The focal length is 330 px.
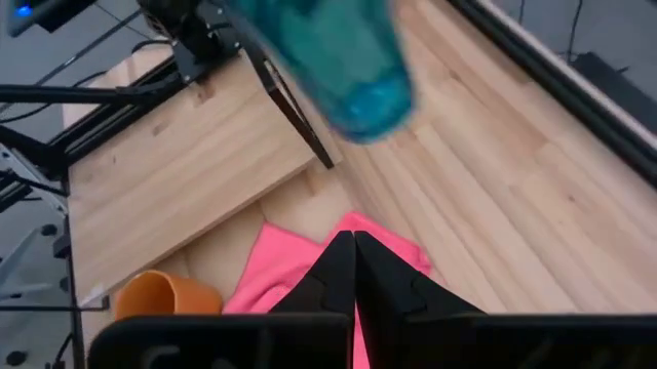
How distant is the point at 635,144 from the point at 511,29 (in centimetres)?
20.2

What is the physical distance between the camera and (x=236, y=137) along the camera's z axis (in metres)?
0.475

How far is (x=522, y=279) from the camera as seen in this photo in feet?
1.127

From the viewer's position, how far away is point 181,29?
0.542 m

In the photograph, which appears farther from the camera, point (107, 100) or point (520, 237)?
point (107, 100)

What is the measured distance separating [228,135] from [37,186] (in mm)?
373

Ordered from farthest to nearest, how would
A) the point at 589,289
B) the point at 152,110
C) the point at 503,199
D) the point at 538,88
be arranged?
the point at 152,110 > the point at 538,88 > the point at 503,199 > the point at 589,289

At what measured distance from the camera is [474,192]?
389mm

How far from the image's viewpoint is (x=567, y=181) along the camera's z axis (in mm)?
362

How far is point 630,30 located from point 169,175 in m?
1.728

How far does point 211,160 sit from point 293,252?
0.598 feet

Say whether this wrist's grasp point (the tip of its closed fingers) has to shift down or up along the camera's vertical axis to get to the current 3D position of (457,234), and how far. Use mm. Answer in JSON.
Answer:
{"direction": "down", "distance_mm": 35}

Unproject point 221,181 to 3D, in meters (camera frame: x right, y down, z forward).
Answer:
(-0.143, -0.008, 0.455)

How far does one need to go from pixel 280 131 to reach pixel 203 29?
272mm

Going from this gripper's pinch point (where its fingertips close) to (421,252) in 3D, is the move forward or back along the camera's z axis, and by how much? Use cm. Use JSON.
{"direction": "forward", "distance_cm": 27.0}

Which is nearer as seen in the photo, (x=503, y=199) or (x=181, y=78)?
(x=503, y=199)

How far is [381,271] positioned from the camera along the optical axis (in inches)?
3.00

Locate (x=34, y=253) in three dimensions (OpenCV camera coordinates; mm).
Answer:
(-1588, 361, 1791)

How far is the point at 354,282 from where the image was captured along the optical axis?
7.1 cm

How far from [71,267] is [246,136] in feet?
1.247

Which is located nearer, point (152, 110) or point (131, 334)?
point (131, 334)

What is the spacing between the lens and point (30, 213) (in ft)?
6.316

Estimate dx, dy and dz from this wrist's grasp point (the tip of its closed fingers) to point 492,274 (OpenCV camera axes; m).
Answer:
(0.168, 0.075, 0.244)

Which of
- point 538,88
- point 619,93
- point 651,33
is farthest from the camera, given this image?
point 651,33

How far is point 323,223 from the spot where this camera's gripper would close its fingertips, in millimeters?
327

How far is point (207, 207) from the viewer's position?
447 millimetres

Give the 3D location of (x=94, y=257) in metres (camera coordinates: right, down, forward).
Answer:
(-0.336, 0.103, 0.479)
